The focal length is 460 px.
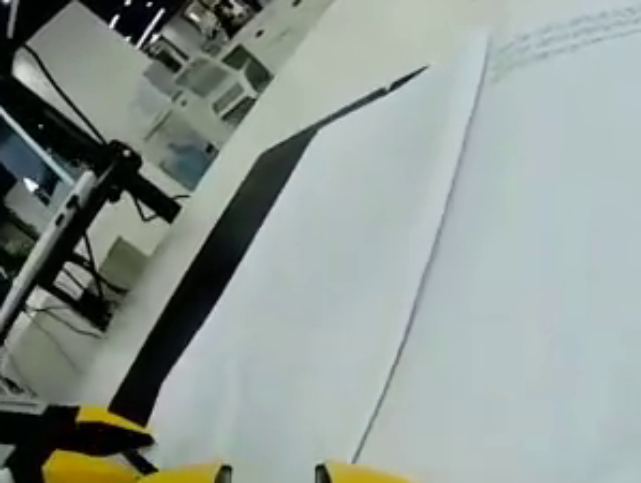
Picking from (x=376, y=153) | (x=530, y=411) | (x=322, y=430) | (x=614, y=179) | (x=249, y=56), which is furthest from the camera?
(x=249, y=56)

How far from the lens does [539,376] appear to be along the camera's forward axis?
10.5 centimetres

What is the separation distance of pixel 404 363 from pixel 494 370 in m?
0.035

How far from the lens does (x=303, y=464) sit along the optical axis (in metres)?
0.143

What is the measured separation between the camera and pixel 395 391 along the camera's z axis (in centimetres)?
13.8

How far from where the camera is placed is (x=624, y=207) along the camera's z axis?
0.115 meters

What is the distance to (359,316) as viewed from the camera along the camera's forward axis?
18.0 centimetres

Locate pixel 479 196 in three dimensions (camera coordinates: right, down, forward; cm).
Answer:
(6.3, -1.8, 17.1)

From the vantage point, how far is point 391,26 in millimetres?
457

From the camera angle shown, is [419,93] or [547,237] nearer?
[547,237]

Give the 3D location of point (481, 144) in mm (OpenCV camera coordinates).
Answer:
(73, -43, 192)

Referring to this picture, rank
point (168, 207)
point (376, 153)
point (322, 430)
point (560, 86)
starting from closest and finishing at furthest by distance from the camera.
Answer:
point (322, 430), point (560, 86), point (376, 153), point (168, 207)

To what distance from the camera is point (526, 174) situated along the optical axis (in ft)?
0.518

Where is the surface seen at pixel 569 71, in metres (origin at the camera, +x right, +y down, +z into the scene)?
(0.115, -0.077, 0.174)

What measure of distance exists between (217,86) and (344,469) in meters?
3.314

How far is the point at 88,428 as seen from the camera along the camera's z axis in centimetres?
23.4

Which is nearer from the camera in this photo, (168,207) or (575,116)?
(575,116)

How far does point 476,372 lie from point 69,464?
19.8 cm

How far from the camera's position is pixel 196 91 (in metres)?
3.211

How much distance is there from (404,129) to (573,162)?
0.429 feet

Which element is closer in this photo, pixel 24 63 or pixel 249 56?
pixel 249 56

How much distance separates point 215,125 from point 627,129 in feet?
11.570

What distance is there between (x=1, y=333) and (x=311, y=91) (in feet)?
1.486
